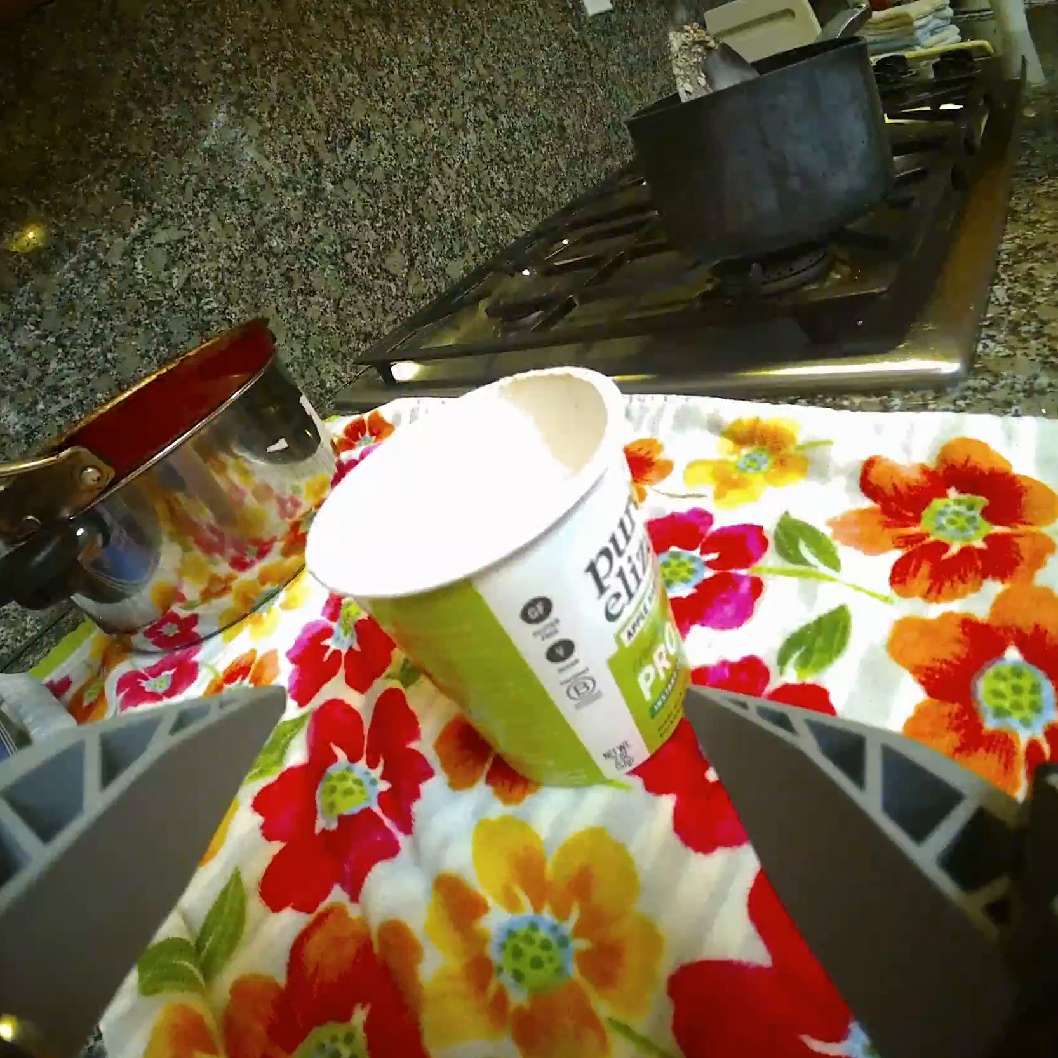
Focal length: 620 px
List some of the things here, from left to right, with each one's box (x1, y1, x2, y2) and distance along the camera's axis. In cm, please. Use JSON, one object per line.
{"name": "white green paper cup", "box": [307, 368, 688, 786], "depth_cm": 12.6}
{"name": "gas stove", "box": [336, 55, 1022, 409], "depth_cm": 25.8}
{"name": "black cooking pot", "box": [627, 37, 893, 262], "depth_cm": 29.6}

